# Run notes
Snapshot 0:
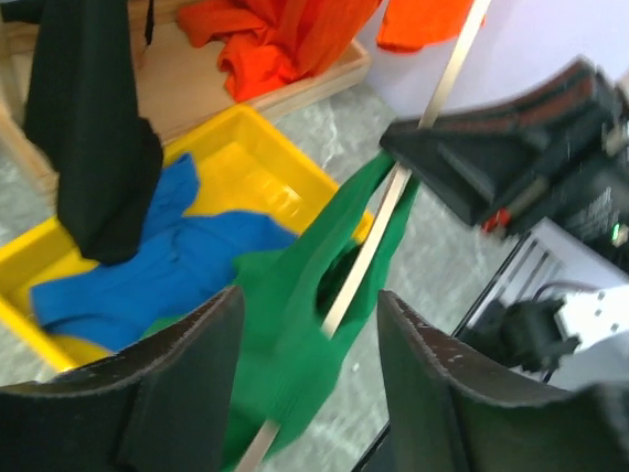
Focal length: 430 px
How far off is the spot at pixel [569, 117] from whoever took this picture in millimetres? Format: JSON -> {"estimate_mm": 213}
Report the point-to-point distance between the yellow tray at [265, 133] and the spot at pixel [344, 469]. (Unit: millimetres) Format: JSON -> {"estimate_mm": 425}
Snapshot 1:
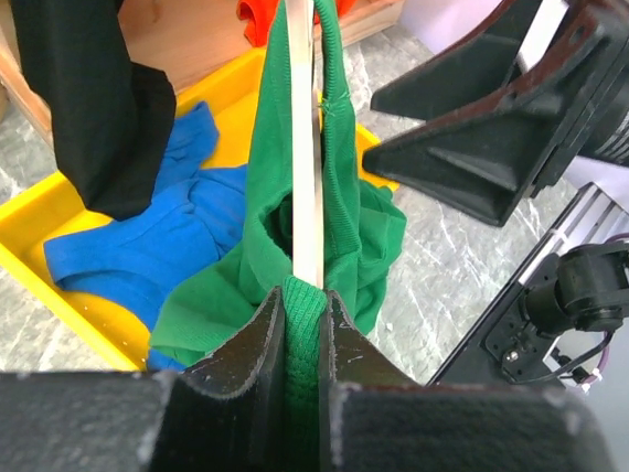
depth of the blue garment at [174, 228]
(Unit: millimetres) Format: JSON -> {"estimate_mm": 422}
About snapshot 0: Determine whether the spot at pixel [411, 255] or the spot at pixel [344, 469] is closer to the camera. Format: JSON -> {"estimate": "spot at pixel [344, 469]"}
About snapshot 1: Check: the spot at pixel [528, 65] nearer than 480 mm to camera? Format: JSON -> {"estimate": true}
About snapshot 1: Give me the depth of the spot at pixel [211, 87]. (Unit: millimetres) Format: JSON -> {"estimate_mm": 500}
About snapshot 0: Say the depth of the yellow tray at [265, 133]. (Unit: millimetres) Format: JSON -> {"estimate_mm": 587}
